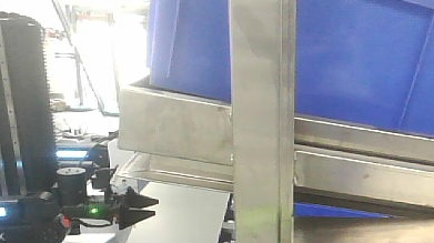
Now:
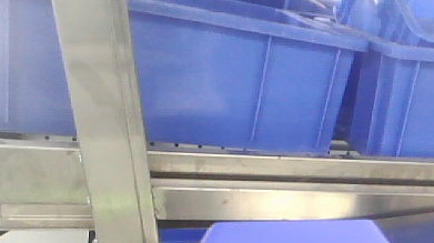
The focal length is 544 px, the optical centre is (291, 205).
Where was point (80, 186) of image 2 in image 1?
[225, 146]
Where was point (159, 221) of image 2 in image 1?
[296, 187]
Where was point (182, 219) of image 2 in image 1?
[320, 188]
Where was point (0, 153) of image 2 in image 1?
[157, 103]
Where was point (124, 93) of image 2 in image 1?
[281, 45]
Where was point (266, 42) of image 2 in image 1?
[430, 17]
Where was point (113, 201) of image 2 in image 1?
[255, 158]
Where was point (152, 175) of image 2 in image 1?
[296, 141]
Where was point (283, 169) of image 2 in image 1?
[433, 152]
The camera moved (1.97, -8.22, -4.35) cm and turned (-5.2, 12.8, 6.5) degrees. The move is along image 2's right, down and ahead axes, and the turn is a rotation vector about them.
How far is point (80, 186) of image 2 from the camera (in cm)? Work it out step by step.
Same point in image 1: (225, 146)
Lens distortion: small
Without the rotation = (225, 146) rotated by (5.2, -12.8, -6.5) degrees = (84, 106)
Disparity in y = 106 - 186 = -80 px
Pixels from centre = 106 - 205 = -99 px
Depth = (focal length * move down - pixels from centre * move ahead) / disparity = (544 * (-8.22) - (-99) * (-4.35)) / (-80) = (-4471.68 - 430.65) / (-80) = -4902.33 / (-80) = 61.3 cm
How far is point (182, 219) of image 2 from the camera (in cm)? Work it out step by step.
Same point in image 1: (320, 188)
Lens distortion: small
Without the rotation = (320, 188) rotated by (5.2, -12.8, -6.5) degrees = (192, 141)
Disparity in y = 141 - 219 = -78 px
Pixels from centre = 141 - 205 = -64 px
Depth = (focal length * move down - pixels from centre * move ahead) / disparity = (544 * (-8.22) - (-64) * (-4.35)) / (-78) = (-4471.68 - 278.4) / (-78) = -4750.08 / (-78) = 60.9 cm
